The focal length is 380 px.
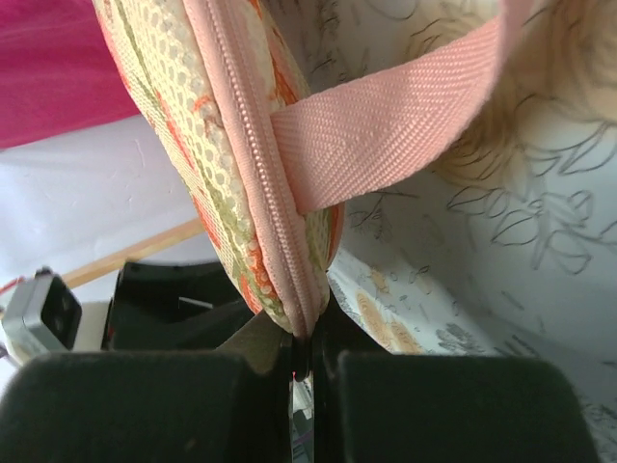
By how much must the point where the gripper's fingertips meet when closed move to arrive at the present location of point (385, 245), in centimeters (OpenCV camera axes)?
(3.5, -1.5, 1.8)

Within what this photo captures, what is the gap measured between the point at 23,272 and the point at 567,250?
949 mm

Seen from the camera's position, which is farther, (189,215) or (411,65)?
(189,215)

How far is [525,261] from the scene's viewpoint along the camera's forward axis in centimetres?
9.0

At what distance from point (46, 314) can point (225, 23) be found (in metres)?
0.24

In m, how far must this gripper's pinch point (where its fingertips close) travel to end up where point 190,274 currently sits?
0.18

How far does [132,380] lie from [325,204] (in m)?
0.06

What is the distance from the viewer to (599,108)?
0.196ft

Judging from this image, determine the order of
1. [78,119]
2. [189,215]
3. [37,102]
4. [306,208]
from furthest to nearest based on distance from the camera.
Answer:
1. [189,215]
2. [78,119]
3. [37,102]
4. [306,208]

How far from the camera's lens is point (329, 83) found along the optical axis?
147 mm

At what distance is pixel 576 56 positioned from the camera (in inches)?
2.34

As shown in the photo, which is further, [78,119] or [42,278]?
[78,119]

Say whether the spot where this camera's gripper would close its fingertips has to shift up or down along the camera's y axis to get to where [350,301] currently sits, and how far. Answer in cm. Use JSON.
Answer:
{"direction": "down", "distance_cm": 2.8}

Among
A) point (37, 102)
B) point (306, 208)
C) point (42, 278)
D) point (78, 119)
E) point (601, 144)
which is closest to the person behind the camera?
point (601, 144)

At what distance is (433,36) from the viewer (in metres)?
0.09

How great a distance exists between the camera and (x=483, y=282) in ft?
0.36

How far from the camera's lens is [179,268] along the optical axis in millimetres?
305

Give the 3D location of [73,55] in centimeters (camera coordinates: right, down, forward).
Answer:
(-32.2, -24.7, 51.2)

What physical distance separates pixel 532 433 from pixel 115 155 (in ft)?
2.81

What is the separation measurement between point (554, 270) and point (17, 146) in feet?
2.70

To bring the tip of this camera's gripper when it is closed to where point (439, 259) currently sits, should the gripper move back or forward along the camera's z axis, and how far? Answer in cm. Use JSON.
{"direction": "back", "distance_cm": 2.1}

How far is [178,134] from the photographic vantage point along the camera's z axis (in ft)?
0.28

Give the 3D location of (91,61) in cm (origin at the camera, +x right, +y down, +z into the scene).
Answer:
(-31.2, -25.0, 53.6)

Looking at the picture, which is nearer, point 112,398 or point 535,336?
point 112,398

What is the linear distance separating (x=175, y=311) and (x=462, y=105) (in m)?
0.28

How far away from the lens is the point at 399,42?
3.84 inches

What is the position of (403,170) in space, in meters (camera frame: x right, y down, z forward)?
(0.019, -0.013, 0.077)
